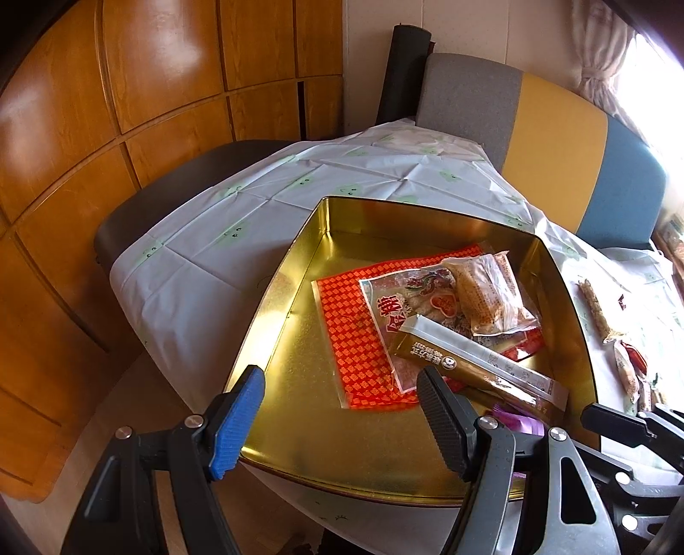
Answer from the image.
Quick one: depth of the spot at pixel (264, 454)? I need it in cm. Just the number. -> 16.4
Quick one: depth of the spot at pixel (371, 373)? I need it in cm. Just the number. -> 20.0
Quick one: depth of the spot at pixel (410, 77)? I need it in cm. Just the number. -> 75.6
Quick one: depth of the spot at pixel (257, 319)? I need it in cm. Just the number. -> 18.1
